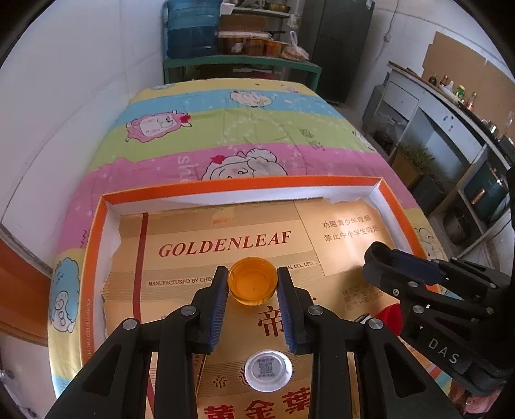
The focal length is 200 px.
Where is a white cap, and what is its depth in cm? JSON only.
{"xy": [268, 371], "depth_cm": 10.6}
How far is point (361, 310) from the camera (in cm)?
13.7
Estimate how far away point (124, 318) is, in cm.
11.1
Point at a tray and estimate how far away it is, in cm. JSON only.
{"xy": [97, 232], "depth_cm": 12.6}
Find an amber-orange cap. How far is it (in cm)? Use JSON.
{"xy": [253, 285], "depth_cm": 11.3}
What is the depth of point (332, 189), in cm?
19.8
